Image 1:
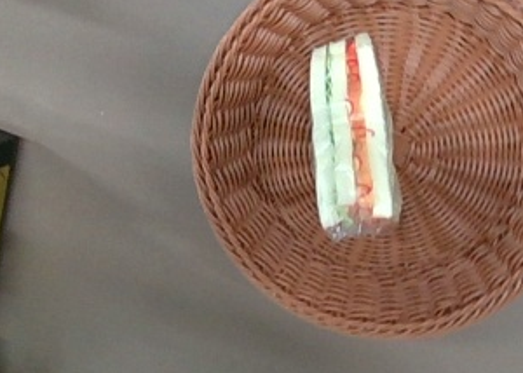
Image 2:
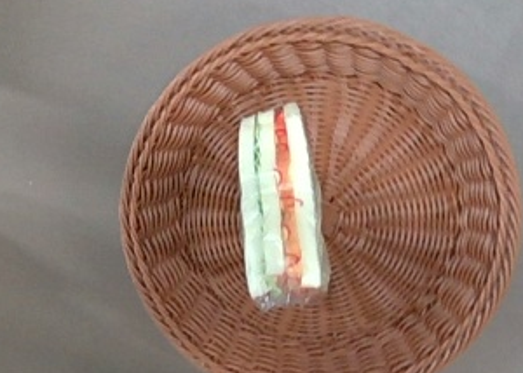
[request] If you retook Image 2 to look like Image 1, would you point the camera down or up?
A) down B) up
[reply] A
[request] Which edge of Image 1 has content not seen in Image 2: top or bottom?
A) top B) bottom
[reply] B
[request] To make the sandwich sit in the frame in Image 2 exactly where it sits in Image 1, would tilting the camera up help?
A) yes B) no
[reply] B
